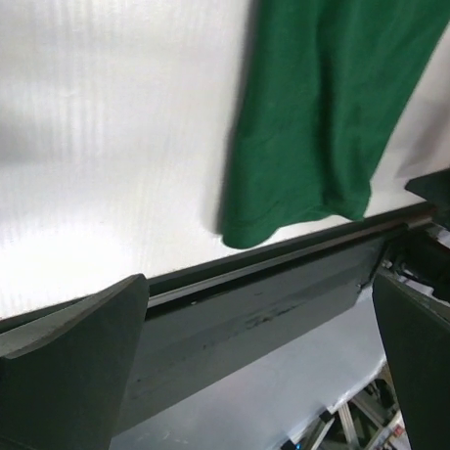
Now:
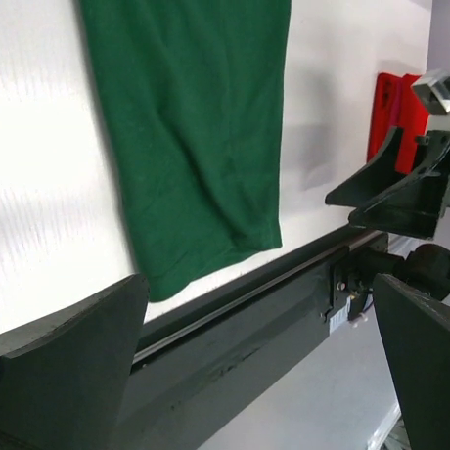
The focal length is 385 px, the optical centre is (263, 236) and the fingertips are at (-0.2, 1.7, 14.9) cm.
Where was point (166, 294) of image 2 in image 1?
[250, 243]
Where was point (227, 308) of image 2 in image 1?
[284, 262]
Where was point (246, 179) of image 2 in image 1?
[363, 134]
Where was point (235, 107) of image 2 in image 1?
[387, 45]
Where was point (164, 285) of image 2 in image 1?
[251, 233]
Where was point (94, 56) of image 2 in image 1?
out of view
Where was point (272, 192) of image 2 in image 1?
[375, 154]
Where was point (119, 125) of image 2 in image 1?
[274, 29]
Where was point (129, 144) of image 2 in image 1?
[276, 58]
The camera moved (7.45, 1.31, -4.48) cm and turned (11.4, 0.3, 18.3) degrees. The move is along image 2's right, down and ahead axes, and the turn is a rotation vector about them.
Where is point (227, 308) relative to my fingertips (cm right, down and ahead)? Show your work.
Match in image 1: (284, 262)
Lens distortion: small
Without the rotation = (284, 262) rotated by (-11.4, -0.3, -18.3) degrees = (302, 332)
Shift in x = 302 - 227 = 75 px
Pixels from centre = 302 - 263 = 39 px
Depth = (focal length × move right - pixels from centre × move ahead) / shift = (385 × 7.45 - 39 × (-4.48)) / 75 = (2868.25 - (-174.72)) / 75 = 3042.97 / 75 = 40.6 cm
Right of the camera = (x - centre x) × depth / focal length = (227 - 263) × 40.6 / 385 = -3.8 cm
Down from the camera = (y - centre y) × depth / focal length = (308 - 236) × 40.6 / 385 = 7.6 cm
From the fingertips = (right, down, depth) - fingertips = (-3.8, 7.6, 40.6) - (-0.2, 1.7, 14.9) = (-3.6, 5.9, 25.7) cm
Between the fingers? no
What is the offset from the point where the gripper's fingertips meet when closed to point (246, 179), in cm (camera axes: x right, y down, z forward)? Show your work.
Match in image 1: (363, 134)
Lens distortion: small
Without the rotation = (363, 134) rotated by (-11.4, -0.3, -18.3) degrees = (333, 187)
Shift in x = 333 - 246 = 87 px
Pixels from centre = 333 - 263 = 70 px
Depth = (focal length × move right - pixels from centre × move ahead) / shift = (385 × 7.45 - 70 × (-4.48)) / 87 = (2868.25 - (-313.6)) / 87 = 3181.85 / 87 = 36.6 cm
Right of the camera = (x - centre x) × depth / focal length = (246 - 263) × 36.6 / 385 = -1.6 cm
Down from the camera = (y - centre y) × depth / focal length = (179 - 236) × 36.6 / 385 = -5.4 cm
From the fingertips = (right, down, depth) - fingertips = (-1.6, -5.4, 36.6) - (-0.2, 1.7, 14.9) = (-1.4, -7.1, 21.7) cm
Between the fingers? no
